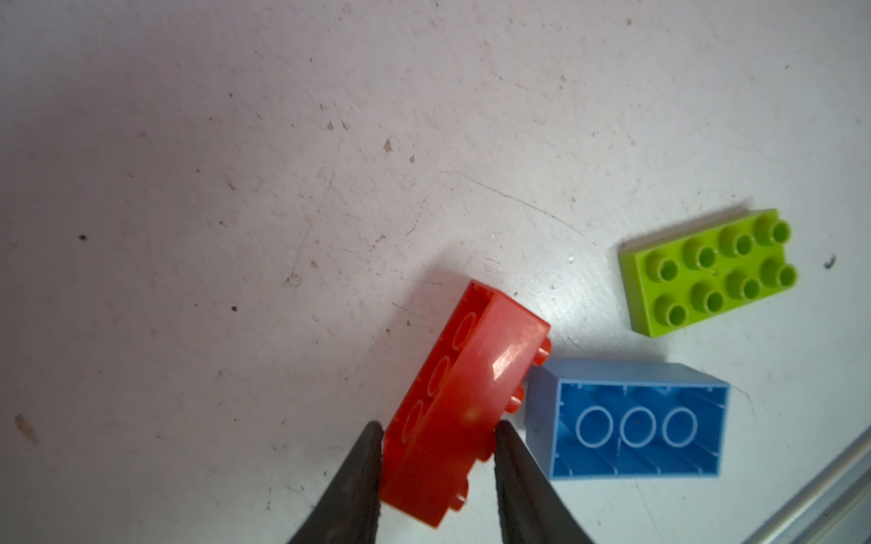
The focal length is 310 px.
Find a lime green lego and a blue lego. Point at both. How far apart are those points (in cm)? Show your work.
Lime green lego: at (707, 273), depth ≈ 11.7 cm
Blue lego: at (632, 424), depth ≈ 10.5 cm
Offset across the image ≈ 6.0 cm
Depth offset = 11.7 - 10.5 = 1.2 cm
Total distance = √(offset across the image² + depth offset²) = √(6.0² + 1.2²) = 6.1 cm
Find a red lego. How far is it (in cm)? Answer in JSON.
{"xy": [464, 400], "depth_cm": 8.4}
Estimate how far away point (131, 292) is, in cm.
10.1
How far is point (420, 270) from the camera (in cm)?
11.2
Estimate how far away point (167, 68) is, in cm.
9.9
